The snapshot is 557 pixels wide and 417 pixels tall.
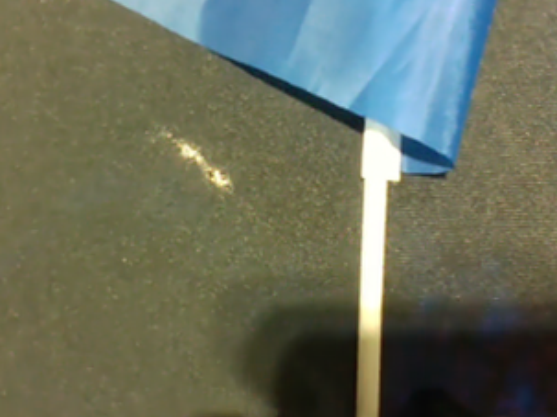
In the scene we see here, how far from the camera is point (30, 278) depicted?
21.0 cm

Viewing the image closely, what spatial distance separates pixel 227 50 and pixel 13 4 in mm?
57

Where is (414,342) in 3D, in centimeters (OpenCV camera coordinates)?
(3.5, 3.4, 21.5)

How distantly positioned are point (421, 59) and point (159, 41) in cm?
6.7

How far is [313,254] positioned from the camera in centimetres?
21.5

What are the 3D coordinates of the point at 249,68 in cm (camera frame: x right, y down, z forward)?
(-0.8, -3.6, 21.6)

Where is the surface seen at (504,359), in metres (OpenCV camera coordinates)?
(0.058, 0.039, 0.216)

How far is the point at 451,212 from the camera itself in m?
0.218

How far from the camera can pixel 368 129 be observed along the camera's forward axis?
0.217 meters

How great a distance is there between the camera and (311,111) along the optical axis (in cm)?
21.7

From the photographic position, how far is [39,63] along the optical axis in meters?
0.213

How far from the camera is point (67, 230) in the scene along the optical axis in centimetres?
21.2

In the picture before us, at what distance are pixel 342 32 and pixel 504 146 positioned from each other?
0.052 m

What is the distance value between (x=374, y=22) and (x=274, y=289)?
0.234 feet

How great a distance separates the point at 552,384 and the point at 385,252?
0.177 feet

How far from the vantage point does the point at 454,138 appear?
8.12 inches

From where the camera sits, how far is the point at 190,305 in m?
0.213

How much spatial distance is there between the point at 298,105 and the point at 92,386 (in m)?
0.090
